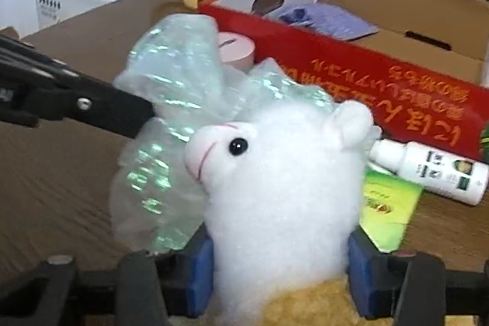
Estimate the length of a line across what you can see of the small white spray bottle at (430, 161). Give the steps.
Physical size ~ 2.8 cm
Edges: (422, 187), (435, 147)
Size in pixels = sqrt((435 - 422)**2 + (187 - 147)**2) = 42 px
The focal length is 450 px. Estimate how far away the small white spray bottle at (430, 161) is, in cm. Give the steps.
Depth = focal length * physical size / size in pixels = 450 * 2.8 / 42 = 30.0 cm
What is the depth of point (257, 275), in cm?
11.6
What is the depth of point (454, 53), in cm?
49.8
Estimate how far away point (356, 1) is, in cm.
54.2
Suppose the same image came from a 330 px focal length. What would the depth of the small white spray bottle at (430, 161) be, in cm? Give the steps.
Depth = focal length * physical size / size in pixels = 330 * 2.8 / 42 = 22.0 cm
